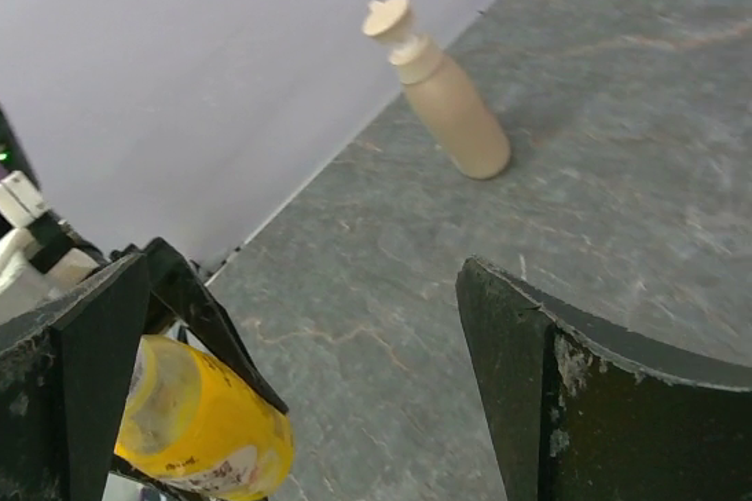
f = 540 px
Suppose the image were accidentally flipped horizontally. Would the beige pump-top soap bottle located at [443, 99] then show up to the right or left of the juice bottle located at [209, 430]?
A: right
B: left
B

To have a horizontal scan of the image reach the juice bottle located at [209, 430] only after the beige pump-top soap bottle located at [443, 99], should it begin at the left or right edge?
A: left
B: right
B

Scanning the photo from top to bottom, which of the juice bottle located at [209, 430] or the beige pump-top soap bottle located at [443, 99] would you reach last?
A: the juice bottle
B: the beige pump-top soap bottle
A

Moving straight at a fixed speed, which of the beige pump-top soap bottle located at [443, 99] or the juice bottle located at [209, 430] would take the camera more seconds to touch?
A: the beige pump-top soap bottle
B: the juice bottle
A

